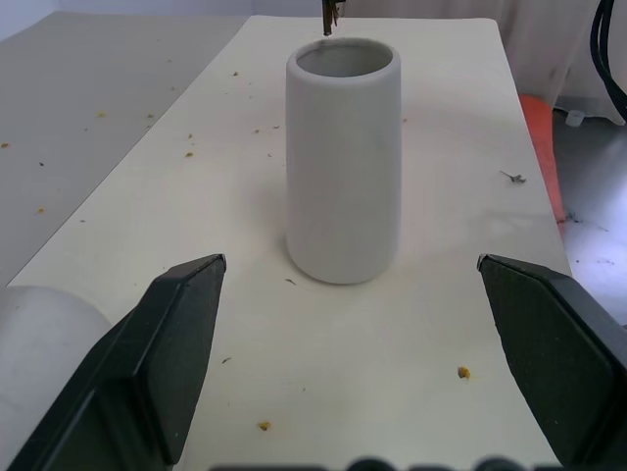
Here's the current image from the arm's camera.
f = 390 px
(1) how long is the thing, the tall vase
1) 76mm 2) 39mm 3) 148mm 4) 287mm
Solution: 3
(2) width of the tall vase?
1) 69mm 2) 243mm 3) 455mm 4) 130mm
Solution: 1
